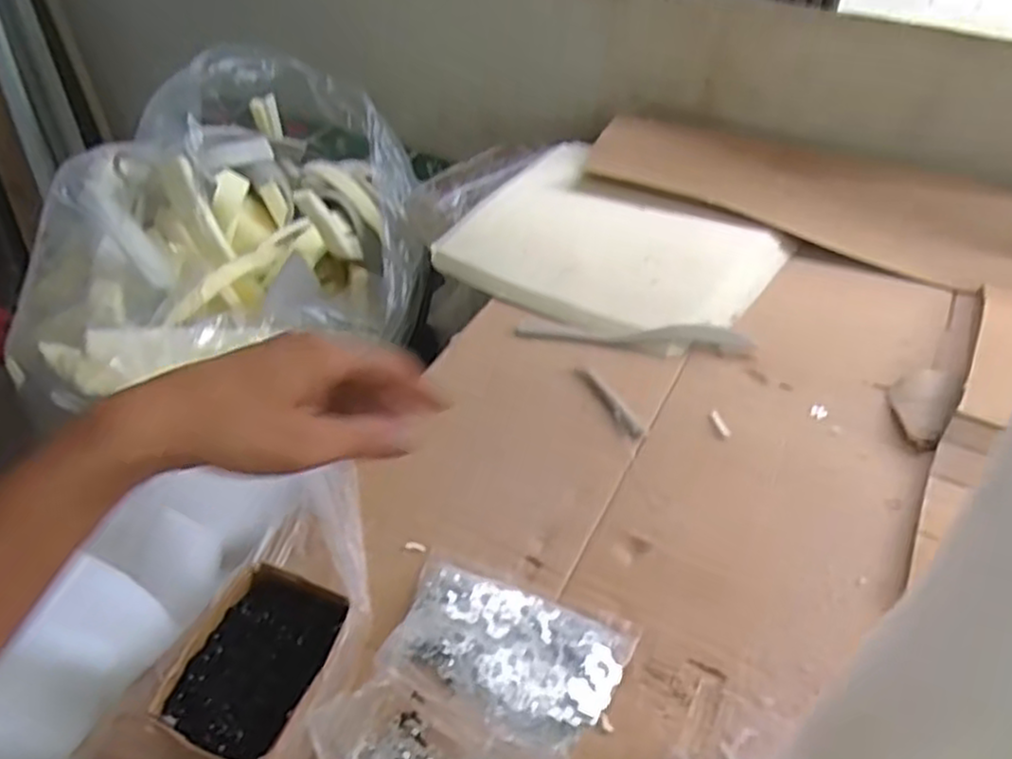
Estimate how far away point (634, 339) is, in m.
0.970
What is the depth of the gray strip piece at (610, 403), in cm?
88.8
